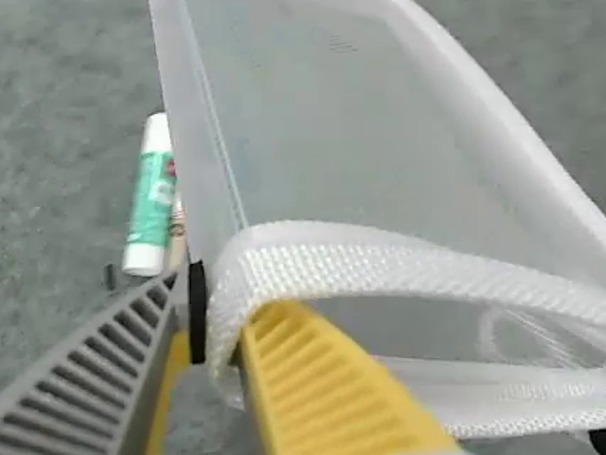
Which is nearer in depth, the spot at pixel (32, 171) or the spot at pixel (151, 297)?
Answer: The spot at pixel (151, 297)
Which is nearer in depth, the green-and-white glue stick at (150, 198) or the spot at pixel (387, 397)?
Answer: The spot at pixel (387, 397)
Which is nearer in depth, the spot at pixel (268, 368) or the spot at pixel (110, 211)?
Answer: The spot at pixel (268, 368)
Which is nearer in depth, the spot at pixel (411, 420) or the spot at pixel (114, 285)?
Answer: The spot at pixel (411, 420)
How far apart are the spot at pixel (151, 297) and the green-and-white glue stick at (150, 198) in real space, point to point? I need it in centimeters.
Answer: 22.3 centimeters
